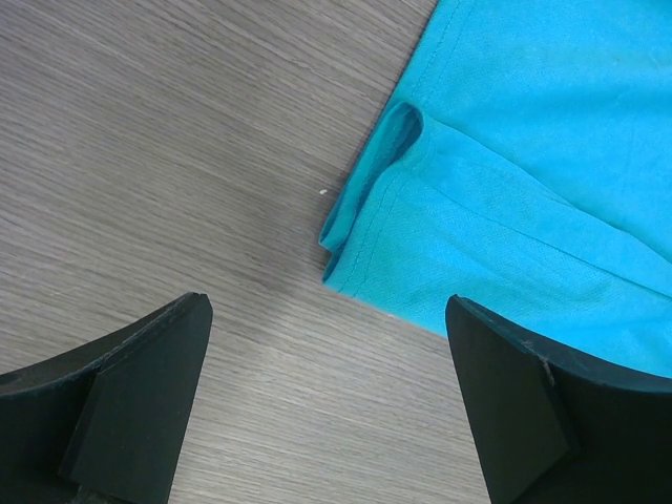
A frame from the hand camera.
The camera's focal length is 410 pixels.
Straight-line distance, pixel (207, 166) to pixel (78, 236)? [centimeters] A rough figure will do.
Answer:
~7cm
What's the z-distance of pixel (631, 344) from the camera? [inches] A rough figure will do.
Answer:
Around 11in.
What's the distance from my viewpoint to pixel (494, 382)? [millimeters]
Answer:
Estimated at 106mm.
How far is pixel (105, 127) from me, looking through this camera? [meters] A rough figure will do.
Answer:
It's roughly 0.19m from the lens.
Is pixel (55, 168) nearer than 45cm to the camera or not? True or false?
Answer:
True
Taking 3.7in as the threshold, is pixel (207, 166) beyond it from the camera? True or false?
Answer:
True
